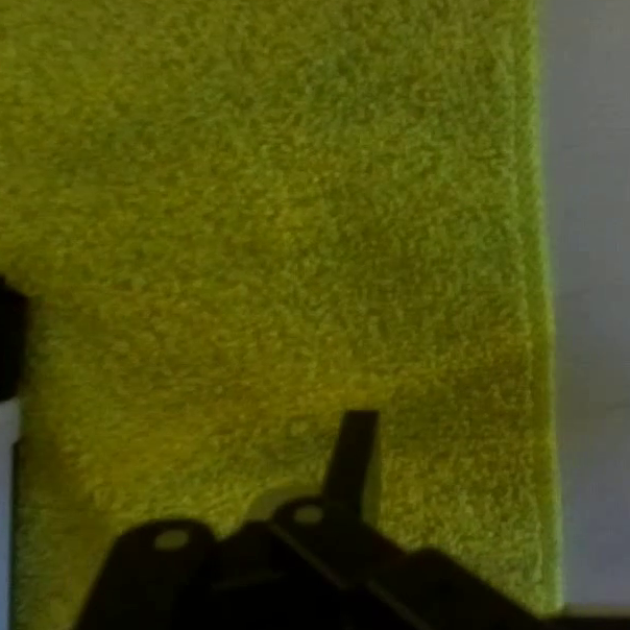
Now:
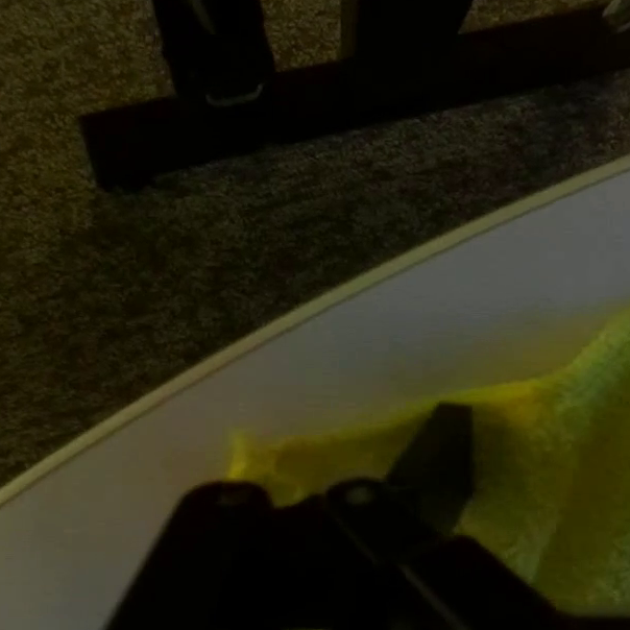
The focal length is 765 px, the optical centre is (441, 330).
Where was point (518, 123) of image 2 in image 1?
out of view
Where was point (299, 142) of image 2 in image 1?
out of view
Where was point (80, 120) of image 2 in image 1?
out of view
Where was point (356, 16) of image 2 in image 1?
out of view
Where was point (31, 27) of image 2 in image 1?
out of view
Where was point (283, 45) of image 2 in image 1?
out of view
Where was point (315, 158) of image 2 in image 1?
out of view
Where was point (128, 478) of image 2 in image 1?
out of view
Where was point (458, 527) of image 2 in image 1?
on the gripper
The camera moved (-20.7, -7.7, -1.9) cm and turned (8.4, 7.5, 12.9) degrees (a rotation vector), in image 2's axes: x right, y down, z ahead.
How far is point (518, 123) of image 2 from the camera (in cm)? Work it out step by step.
Match in image 1: out of view, so can't triangulate
Estimated depth ≈ 85.6 cm
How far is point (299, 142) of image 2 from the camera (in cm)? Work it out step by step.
Match in image 1: out of view, so can't triangulate
Estimated depth ≈ 83.8 cm
